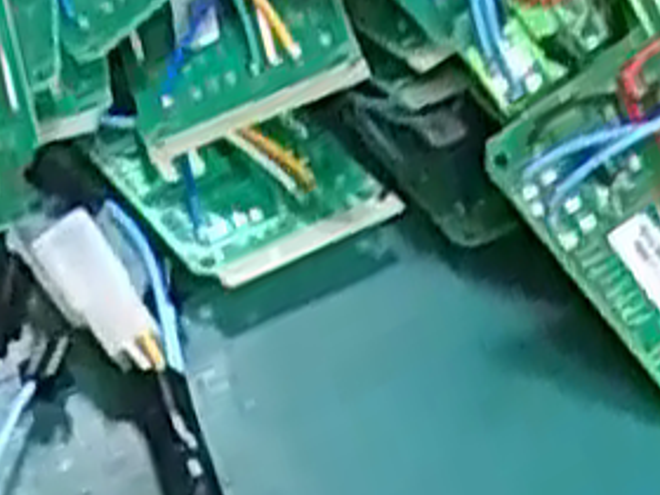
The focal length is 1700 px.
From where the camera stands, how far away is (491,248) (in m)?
0.378

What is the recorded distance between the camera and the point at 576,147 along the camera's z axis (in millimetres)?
356

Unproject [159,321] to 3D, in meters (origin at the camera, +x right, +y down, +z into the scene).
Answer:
(-0.034, 0.015, 0.340)

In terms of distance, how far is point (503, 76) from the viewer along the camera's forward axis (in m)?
0.368

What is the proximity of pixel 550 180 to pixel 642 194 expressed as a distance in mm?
19

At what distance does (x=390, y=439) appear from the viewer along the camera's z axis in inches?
13.63

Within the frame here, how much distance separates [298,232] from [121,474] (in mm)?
69

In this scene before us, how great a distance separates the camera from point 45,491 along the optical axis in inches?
12.58

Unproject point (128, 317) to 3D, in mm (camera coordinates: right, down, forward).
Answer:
(-39, 14, 331)

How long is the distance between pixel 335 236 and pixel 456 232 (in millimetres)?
29

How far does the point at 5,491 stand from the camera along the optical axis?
0.316 metres

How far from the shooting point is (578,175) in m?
0.355

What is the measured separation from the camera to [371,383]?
35.4 cm

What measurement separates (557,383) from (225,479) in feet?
0.246

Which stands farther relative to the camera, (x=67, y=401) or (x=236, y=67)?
(x=236, y=67)

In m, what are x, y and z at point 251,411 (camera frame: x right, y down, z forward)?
(-0.016, 0.033, 0.343)

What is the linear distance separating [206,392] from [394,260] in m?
0.058

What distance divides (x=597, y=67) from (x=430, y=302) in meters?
0.060

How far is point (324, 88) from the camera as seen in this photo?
36.5 cm
